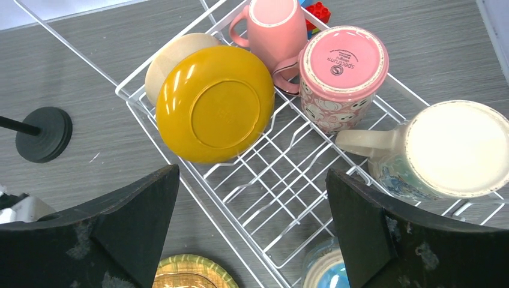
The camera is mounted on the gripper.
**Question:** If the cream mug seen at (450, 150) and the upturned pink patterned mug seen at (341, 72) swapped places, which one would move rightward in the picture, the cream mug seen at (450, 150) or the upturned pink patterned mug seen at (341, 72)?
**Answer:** the upturned pink patterned mug

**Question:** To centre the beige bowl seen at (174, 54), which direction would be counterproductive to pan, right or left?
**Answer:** right

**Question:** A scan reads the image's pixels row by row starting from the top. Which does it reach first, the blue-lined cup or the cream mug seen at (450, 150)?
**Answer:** the cream mug

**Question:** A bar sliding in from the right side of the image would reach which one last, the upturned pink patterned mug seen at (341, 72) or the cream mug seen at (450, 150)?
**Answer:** the upturned pink patterned mug

